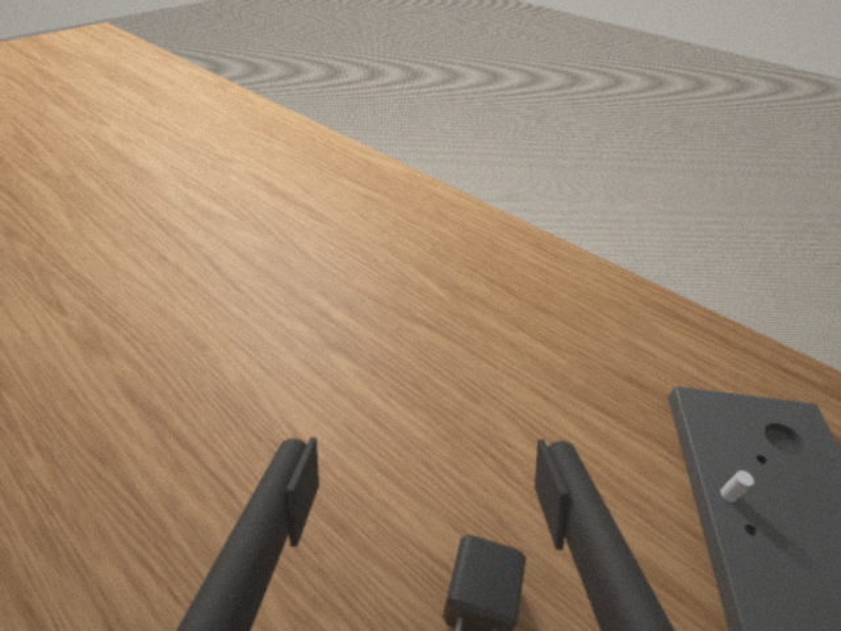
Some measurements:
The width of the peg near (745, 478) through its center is 0.7 cm.
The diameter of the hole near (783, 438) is 1.8 cm.
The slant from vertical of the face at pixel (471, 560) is 87 deg.
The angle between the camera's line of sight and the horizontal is 44 deg.
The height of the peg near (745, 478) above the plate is 1.5 cm.
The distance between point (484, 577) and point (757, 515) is 13.0 cm.
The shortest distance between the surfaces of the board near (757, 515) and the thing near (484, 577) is 8.3 cm.
